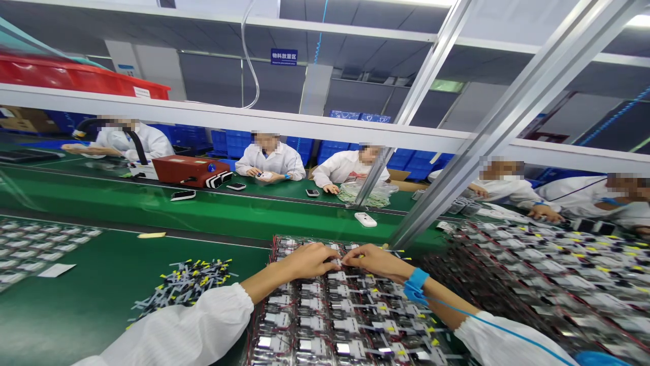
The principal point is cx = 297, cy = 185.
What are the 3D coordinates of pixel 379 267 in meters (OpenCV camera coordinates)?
(0.147, 0.196, 0.288)

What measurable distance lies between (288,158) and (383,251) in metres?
0.925

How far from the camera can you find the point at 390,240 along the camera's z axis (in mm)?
474

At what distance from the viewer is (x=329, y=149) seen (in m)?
3.264

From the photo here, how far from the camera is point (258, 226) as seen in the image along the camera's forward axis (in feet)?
2.994

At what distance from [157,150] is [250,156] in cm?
63.5

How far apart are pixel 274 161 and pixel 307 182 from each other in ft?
0.970

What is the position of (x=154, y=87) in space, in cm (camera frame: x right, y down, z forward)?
(-42.3, -38.4, 47.1)

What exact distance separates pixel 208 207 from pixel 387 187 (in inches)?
38.17

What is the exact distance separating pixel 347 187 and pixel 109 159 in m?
1.806

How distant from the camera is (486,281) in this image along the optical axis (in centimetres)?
33.5

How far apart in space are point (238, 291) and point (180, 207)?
954mm

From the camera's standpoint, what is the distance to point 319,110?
392.4 centimetres

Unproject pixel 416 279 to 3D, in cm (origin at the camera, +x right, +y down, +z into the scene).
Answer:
(18.3, 19.2, 24.6)

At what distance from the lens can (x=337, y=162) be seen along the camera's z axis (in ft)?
3.505

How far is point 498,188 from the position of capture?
129.1cm

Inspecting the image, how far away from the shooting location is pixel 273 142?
109.5 centimetres

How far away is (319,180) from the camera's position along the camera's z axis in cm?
105.2
